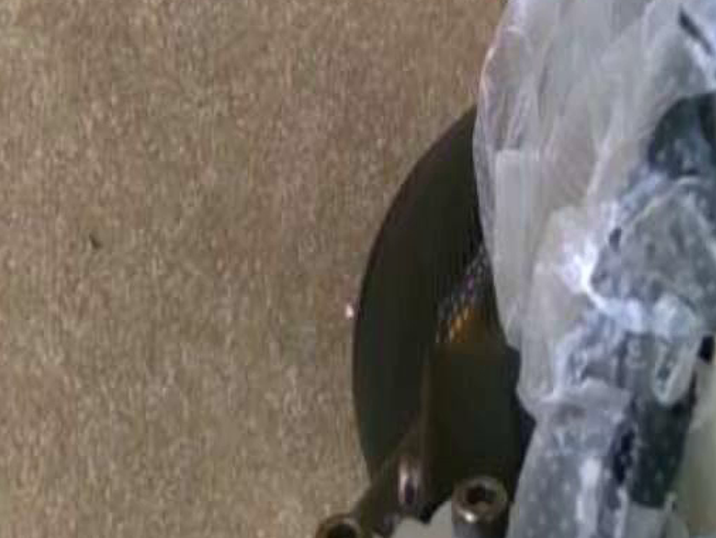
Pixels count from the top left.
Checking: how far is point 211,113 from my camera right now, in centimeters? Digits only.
34.4

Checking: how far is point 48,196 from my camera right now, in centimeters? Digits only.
32.3

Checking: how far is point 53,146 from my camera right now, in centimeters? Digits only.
32.4

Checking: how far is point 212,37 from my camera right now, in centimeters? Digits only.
34.6

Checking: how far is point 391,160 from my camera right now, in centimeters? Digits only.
37.2

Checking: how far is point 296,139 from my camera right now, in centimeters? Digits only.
35.7

